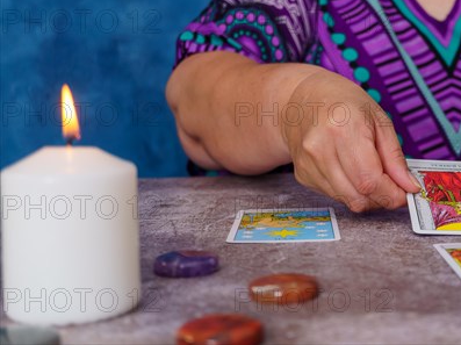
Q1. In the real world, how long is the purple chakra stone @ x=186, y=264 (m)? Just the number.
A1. 0.033

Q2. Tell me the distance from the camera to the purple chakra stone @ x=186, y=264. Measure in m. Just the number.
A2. 0.621

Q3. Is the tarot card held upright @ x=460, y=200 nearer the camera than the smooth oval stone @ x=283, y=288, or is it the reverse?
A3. smooth oval stone

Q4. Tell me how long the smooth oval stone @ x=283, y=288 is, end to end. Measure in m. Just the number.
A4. 0.034

